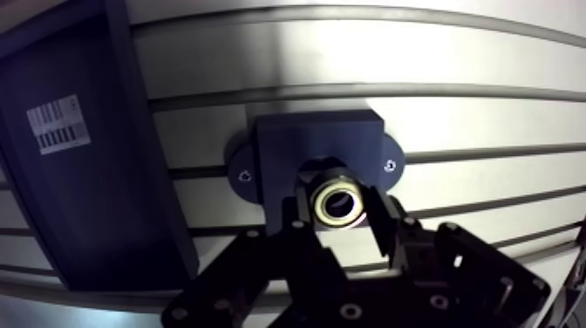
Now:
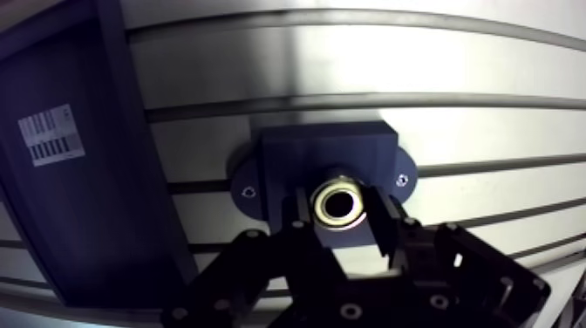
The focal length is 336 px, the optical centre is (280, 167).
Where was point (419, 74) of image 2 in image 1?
[405, 65]
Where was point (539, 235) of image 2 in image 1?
[528, 224]
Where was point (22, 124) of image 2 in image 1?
[30, 114]
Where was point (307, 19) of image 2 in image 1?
[298, 15]
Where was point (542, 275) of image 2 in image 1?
[535, 264]
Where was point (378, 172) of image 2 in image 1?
[364, 157]
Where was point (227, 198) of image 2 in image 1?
[224, 182]
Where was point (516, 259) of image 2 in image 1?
[506, 247]
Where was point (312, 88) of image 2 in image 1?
[301, 79]
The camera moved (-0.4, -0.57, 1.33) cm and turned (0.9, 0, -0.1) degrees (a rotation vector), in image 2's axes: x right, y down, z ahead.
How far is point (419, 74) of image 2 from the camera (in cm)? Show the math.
Same point in image 1: (405, 65)
Lens distortion: too large to triangulate
Depth ≈ 18.4 cm
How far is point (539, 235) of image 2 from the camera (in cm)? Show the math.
Same point in image 1: (528, 224)
Lens distortion: too large to triangulate
Depth ≈ 24.7 cm
